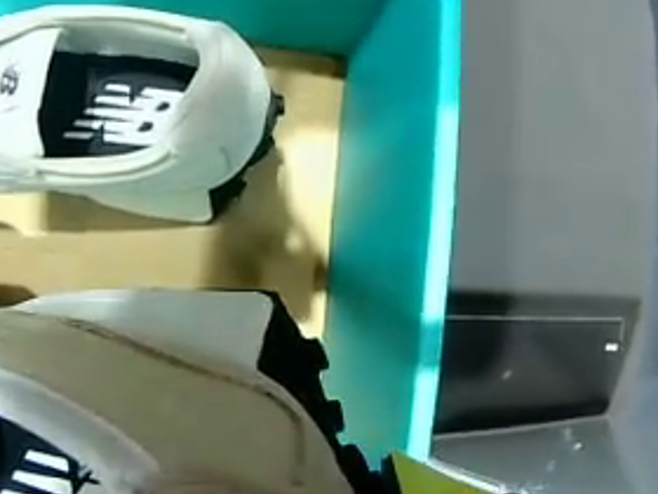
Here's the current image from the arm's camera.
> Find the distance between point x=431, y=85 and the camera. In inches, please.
6.6 inches
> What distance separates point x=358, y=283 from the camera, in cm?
23.8 centimetres
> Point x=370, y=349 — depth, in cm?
21.3 centimetres
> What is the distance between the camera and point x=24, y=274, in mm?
254 millimetres
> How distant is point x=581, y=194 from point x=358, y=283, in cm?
21.3 centimetres
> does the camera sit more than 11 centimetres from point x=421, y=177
yes
